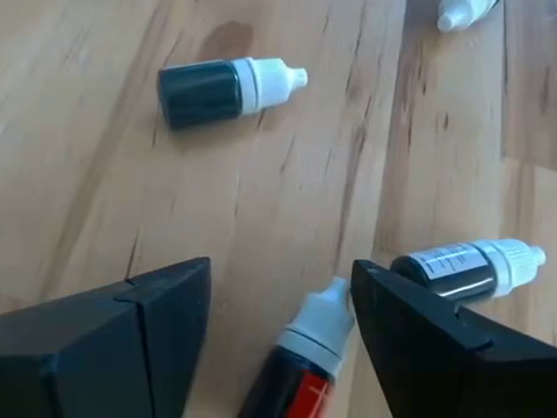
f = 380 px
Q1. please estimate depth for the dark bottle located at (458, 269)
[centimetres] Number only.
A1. 10.8

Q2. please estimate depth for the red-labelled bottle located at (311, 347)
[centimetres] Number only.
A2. 9.7

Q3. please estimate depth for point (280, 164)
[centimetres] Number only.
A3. 12.7

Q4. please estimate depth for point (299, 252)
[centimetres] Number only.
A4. 11.8

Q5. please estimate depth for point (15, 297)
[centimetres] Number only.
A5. 9.7

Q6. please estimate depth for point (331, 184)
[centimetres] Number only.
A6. 12.8

